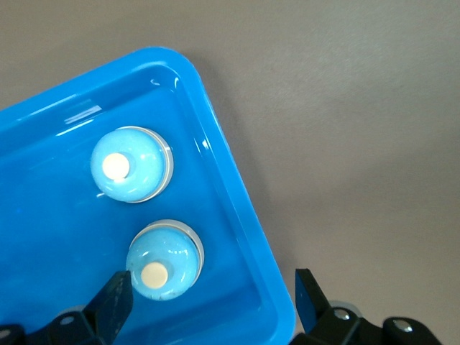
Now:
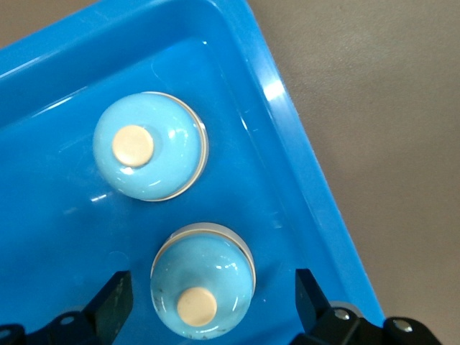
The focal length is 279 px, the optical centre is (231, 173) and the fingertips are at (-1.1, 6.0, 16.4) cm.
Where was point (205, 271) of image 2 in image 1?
[163, 252]
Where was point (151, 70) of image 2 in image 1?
[133, 109]
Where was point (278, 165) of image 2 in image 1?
[219, 181]
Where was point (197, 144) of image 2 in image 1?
[162, 163]
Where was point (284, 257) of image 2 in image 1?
[225, 246]
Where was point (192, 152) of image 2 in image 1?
[159, 169]
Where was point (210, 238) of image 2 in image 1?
[168, 231]
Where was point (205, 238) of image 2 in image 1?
[166, 230]
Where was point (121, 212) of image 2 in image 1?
[112, 208]
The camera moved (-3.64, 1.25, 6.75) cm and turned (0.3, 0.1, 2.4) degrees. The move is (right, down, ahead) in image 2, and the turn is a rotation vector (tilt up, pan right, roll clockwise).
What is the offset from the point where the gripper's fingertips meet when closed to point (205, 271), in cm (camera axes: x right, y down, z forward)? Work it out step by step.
In image 1: (163, 252)
Lens distortion: small
Without the rotation = (163, 252) rotated by (-0.3, -0.1, -2.4) degrees = (166, 256)
Shift in x = 166 - 205 = -39 px
Pixels from centre = 166 - 231 = -65 px
Depth = (focal length * move right - pixels from centre * move ahead) / shift = (279 * (-3.64) - (-65) * 6.75) / (-39) = (-1015.56 - (-438.75)) / (-39) = -576.81 / (-39) = 14.8 cm
Right of the camera = (x - centre x) * depth / focal length = (205 - 231) * 14.8 / 279 = -1.4 cm
Down from the camera = (y - centre y) * depth / focal length = (271 - 173) * 14.8 / 279 = 5.2 cm
From the fingertips = (right, down, depth) - fingertips = (-1.4, 5.2, 14.8) - (-1.1, 6.0, 16.4) = (-0.3, -0.8, -1.6) cm
Between the fingers? yes
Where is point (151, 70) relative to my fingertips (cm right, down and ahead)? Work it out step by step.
In image 1: (133, 109)
Lens distortion: small
Without the rotation = (133, 109) rotated by (-0.3, -0.1, -2.4) degrees = (130, 115)
Shift in y = 115 - 70 = 45 px
Pixels from centre = 115 - 173 = -58 px
Depth = (focal length * move down - pixels from centre * move ahead) / shift = (279 * 1.25 - (-58) * 6.75) / 45 = (348.75 - (-391.5)) / 45 = 740.25 / 45 = 16.4 cm
Right of the camera = (x - centre x) * depth / focal length = (151 - 231) * 16.4 / 279 = -4.7 cm
Down from the camera = (y - centre y) * depth / focal length = (70 - 173) * 16.4 / 279 = -6.1 cm
From the fingertips = (right, down, depth) - fingertips = (-4.7, -6.1, 16.4) - (-1.1, 6.0, 16.4) = (-3.6, -12.1, 0.0) cm
Between the fingers? no
